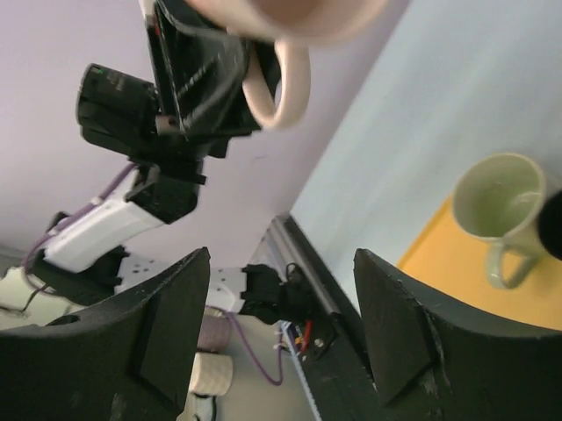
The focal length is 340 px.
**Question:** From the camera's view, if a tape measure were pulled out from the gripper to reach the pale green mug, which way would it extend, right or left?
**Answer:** Right

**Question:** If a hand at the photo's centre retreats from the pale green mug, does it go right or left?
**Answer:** Left

